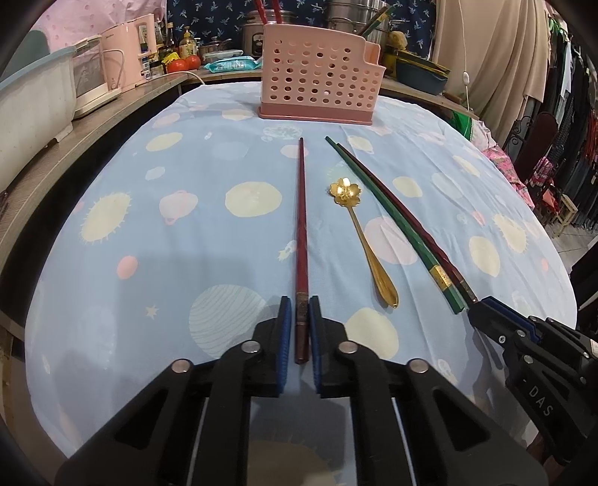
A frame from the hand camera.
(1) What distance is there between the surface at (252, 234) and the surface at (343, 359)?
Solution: approximately 4.2 inches
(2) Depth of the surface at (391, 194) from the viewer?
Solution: approximately 7.8 inches
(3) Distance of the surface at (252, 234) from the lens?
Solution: approximately 6.2 inches
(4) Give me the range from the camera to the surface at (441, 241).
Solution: approximately 6.8 inches
